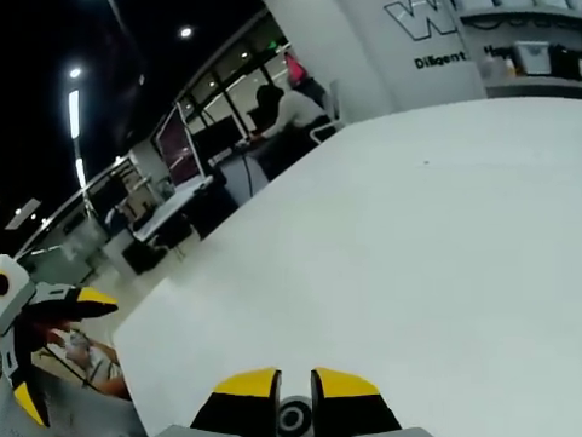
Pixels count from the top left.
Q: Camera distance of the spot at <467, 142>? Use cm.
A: 42.7 cm
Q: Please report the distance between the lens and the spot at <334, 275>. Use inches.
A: 11.3 in
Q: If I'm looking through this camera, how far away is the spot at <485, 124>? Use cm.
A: 47.1 cm
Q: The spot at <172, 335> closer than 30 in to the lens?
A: Yes
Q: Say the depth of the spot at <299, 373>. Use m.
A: 0.192 m
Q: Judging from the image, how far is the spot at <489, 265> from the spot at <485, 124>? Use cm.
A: 50.2 cm
